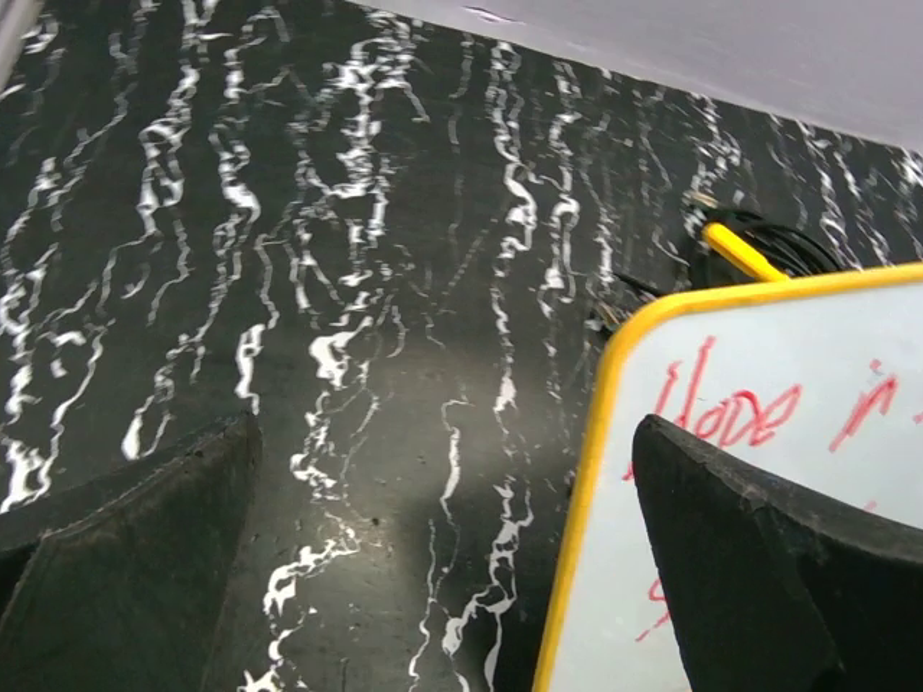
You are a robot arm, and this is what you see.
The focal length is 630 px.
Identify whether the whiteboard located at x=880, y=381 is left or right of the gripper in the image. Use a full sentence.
Relative to my fingers, the whiteboard is on my right.
